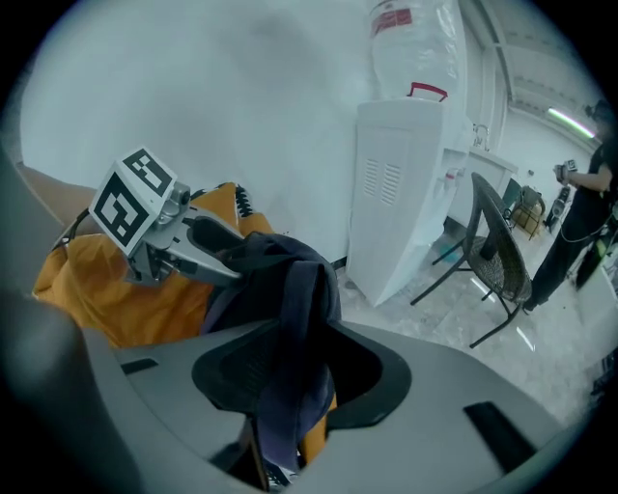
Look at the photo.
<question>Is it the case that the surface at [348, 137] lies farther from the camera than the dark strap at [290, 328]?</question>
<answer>yes</answer>
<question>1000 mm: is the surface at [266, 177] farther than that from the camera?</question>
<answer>no</answer>
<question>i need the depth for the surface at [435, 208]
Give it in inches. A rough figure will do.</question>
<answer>13 in</answer>
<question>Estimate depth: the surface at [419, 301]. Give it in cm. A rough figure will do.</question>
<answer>72 cm</answer>
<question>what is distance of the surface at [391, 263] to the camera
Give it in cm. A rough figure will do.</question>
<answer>49 cm</answer>
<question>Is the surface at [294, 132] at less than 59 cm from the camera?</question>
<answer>yes</answer>
